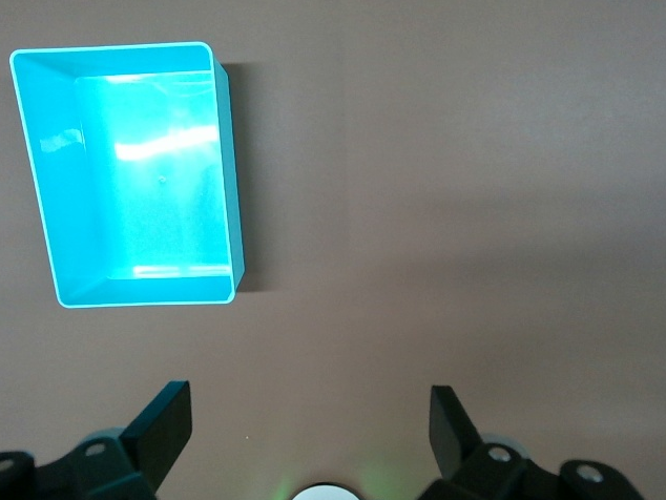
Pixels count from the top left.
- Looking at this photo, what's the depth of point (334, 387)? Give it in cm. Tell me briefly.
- Seen from the camera, point (334, 387) lies at a depth of 67.4 cm.
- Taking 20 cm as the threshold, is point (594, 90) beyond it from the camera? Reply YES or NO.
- YES
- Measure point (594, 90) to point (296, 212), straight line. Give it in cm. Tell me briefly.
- Between point (594, 90) and point (296, 212), the distance is 45.8 cm.
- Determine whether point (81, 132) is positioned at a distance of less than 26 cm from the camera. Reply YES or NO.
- NO
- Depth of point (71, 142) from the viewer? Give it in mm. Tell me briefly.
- The range from the camera to point (71, 142) is 579 mm.
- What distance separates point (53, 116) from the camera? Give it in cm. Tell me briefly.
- The depth of point (53, 116) is 55.9 cm.
